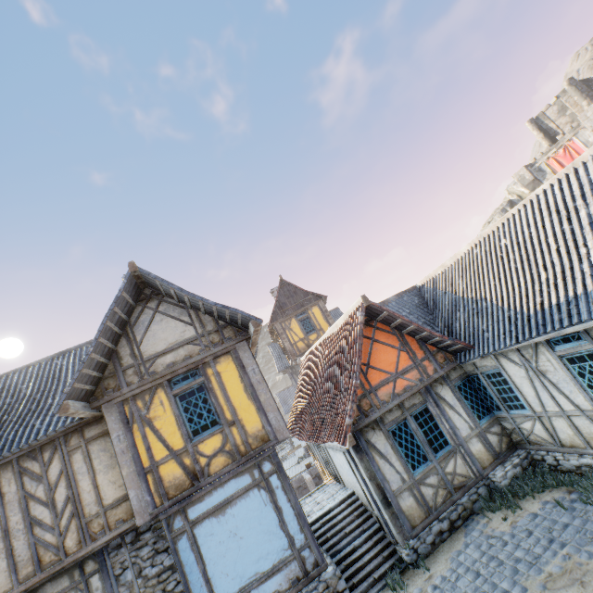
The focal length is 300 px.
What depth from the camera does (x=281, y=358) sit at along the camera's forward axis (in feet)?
86.2

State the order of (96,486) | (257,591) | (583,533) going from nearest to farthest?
(583,533)
(257,591)
(96,486)

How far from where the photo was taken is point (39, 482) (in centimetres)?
758

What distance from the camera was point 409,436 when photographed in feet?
28.0

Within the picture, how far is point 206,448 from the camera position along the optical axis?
776 centimetres

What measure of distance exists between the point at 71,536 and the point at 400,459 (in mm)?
8585

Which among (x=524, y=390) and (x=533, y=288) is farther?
(x=524, y=390)

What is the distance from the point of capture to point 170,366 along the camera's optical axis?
829cm

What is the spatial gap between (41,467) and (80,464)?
34.9 inches

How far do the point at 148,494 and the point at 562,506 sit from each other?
9.43m

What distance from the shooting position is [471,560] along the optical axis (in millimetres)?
6566

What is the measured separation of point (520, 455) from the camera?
8.52 m

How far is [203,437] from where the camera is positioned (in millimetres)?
7816

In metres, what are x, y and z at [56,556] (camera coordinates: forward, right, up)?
(7.11, -5.74, -6.23)

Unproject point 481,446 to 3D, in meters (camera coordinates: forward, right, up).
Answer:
(8.77, 5.47, -4.43)

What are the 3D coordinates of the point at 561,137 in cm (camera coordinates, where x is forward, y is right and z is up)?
(3094, 2770, 1658)

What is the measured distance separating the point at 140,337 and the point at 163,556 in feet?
19.2

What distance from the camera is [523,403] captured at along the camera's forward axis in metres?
8.21

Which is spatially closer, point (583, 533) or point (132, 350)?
point (583, 533)

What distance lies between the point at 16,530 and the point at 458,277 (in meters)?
14.2

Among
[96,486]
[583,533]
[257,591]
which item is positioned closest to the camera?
[583,533]

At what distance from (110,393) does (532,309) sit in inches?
422

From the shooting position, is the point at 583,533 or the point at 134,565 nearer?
the point at 583,533
